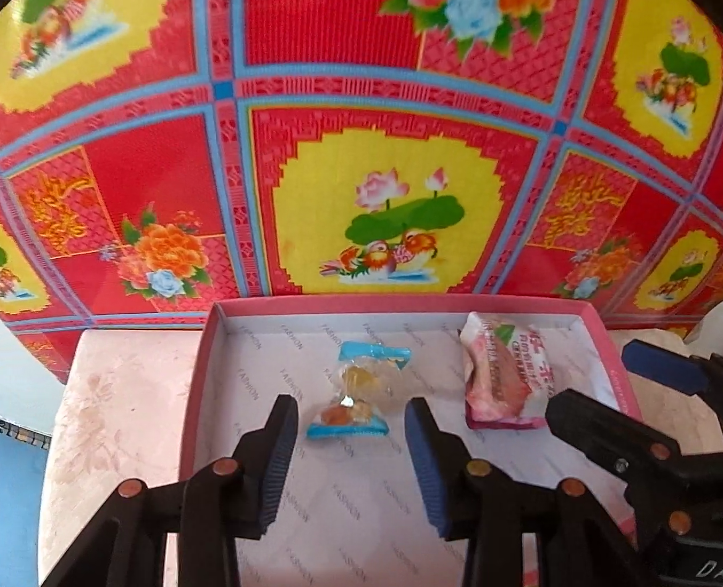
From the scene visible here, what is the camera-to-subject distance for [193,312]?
19.9 centimetres

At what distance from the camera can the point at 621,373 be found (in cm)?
18.0

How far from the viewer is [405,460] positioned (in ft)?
0.53

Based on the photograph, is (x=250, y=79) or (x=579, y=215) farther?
(x=579, y=215)

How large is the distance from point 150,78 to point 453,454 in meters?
0.17

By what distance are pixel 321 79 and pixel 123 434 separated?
0.22 metres

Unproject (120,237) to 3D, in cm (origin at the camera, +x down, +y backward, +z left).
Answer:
(-3.4, -14.3, 13.2)

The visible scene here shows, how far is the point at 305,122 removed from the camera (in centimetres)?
12.0

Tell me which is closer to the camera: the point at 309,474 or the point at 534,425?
the point at 309,474

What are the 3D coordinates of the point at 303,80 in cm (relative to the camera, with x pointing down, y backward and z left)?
(-8.3, -10.6, 2.1)

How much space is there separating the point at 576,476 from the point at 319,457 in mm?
171

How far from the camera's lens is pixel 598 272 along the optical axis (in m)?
0.20

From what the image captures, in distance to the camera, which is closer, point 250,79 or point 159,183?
point 250,79

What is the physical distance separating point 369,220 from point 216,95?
3.70 inches

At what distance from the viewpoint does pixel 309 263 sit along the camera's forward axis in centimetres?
17.9

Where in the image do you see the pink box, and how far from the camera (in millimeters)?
[196,383], 152 millimeters

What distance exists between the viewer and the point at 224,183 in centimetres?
13.5

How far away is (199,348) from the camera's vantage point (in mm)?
161
